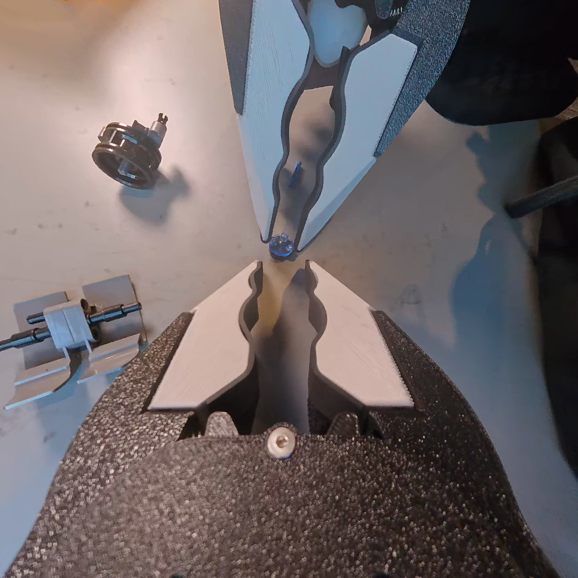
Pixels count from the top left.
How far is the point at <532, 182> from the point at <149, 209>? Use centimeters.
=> ~32.1 centimeters
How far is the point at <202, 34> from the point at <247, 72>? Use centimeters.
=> ~16.7 centimeters
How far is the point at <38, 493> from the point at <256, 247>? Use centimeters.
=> ~16.2 centimeters
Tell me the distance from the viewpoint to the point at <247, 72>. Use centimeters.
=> ~10.3 centimeters
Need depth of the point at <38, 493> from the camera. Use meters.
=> ~0.111 meters
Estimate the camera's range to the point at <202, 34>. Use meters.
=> ~0.204 meters
